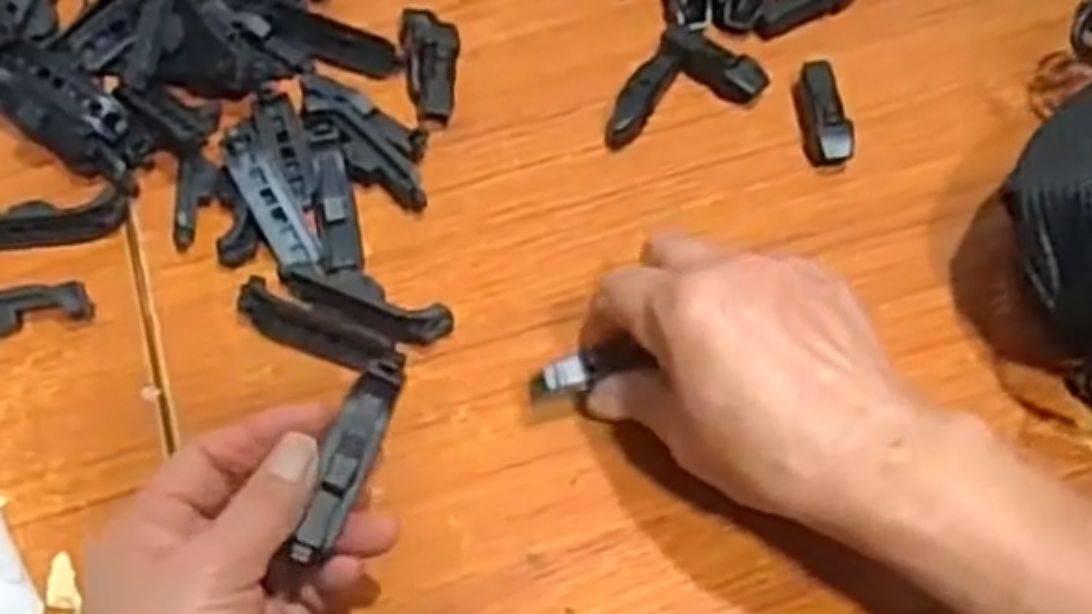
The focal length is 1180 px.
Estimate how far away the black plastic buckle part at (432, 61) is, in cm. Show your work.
Opposite edges: (431, 11), (422, 121)
Physical span ≈ 5.1 cm
Span in pixels = sqrt((431 - 422)^2 + (121 - 11)^2) = 110 px
Distance from the camera = focal length * physical span / span in pixels = 1180 * 5.1 / 110 = 54.7 cm
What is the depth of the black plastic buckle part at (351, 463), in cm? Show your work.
Opposite edges: (382, 361), (306, 567)
Physical span ≈ 7.5 cm
Span in pixels = sqrt((382 - 306)^2 + (567 - 361)^2) = 220 px
Distance from the camera = focal length * physical span / span in pixels = 1180 * 7.5 / 220 = 40.2 cm
